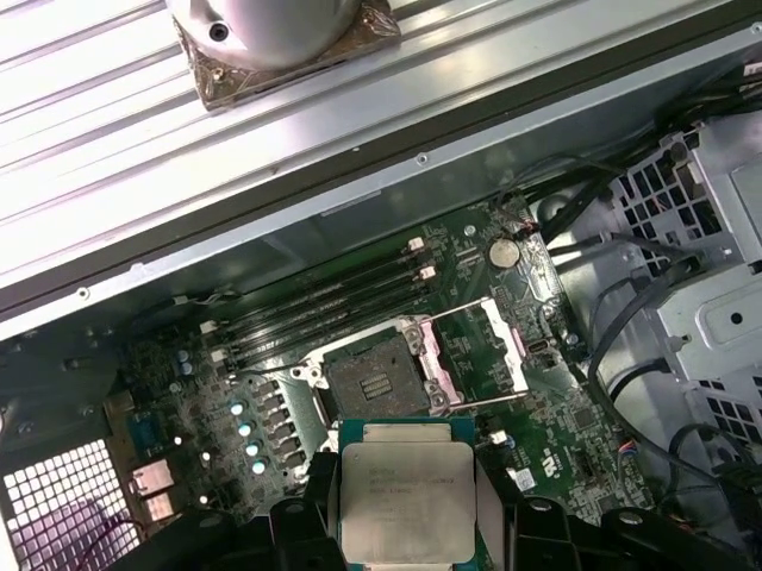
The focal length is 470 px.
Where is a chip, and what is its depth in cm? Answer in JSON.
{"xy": [376, 383], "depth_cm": 31.7}
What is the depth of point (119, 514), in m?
0.272
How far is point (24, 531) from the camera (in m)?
0.212
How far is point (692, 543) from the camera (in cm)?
9.6
